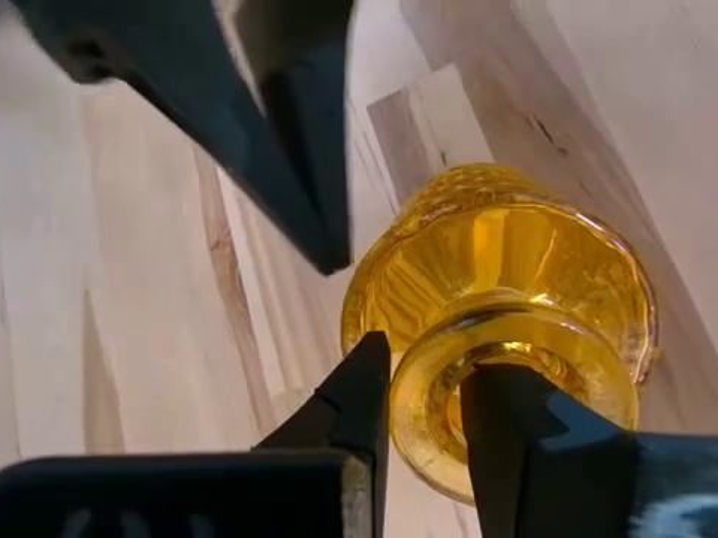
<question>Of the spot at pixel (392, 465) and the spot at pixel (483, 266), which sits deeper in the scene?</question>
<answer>the spot at pixel (392, 465)</answer>
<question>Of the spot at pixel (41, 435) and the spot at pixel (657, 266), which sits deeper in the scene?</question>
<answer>the spot at pixel (41, 435)</answer>
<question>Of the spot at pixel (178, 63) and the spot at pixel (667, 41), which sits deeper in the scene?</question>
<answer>the spot at pixel (667, 41)</answer>
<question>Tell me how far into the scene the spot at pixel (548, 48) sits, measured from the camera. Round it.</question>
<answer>20 centimeters</answer>
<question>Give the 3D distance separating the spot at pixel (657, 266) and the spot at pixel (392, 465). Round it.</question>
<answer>13 centimeters</answer>
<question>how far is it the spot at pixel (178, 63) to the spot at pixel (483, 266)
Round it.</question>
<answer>7 centimeters</answer>
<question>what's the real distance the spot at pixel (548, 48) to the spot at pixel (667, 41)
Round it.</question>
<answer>4 centimeters</answer>
